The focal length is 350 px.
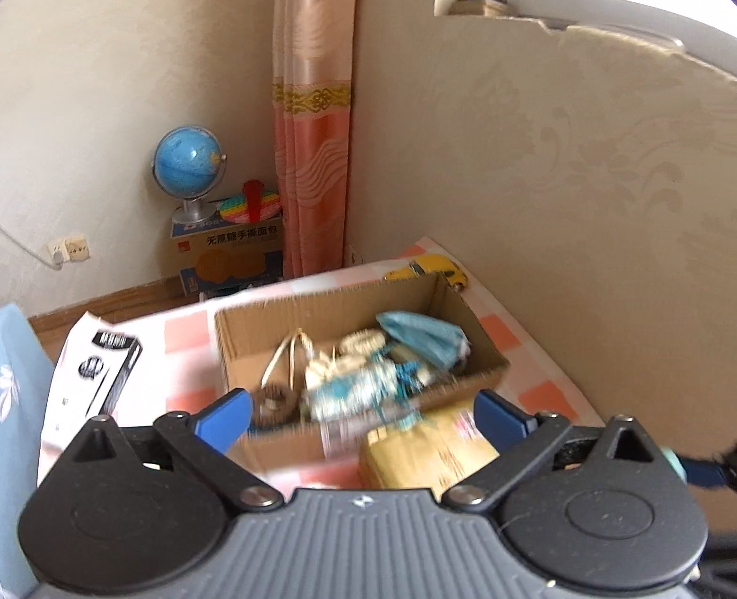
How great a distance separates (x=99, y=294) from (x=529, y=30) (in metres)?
1.44

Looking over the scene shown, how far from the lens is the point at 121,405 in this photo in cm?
28.1

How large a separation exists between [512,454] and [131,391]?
0.36 metres

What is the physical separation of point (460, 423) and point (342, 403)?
87 mm

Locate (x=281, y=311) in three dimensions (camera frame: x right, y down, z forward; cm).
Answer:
(-8.1, 1.1, 32.1)

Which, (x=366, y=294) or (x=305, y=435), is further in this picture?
(x=366, y=294)

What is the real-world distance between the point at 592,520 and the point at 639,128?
0.32 m

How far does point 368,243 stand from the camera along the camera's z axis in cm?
81.5

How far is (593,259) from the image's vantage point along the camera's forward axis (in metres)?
0.30

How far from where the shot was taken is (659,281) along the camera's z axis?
236mm

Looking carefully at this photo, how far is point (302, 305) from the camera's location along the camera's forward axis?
0.33 metres

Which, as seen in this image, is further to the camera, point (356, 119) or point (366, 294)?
point (356, 119)

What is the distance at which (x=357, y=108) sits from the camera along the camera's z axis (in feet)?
2.30

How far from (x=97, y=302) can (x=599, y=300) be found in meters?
1.46

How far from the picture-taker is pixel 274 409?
278 millimetres

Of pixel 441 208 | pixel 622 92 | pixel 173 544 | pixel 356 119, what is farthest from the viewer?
pixel 356 119

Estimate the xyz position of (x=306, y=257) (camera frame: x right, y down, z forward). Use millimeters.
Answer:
(-157, -108, 889)

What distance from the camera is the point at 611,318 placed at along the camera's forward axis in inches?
11.57

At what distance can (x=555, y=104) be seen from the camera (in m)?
0.29

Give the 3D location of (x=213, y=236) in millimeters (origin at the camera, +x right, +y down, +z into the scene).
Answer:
(-434, -179, 911)

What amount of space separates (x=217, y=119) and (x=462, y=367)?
3.389ft

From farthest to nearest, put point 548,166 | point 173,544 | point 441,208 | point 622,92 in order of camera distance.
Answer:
1. point 441,208
2. point 548,166
3. point 622,92
4. point 173,544
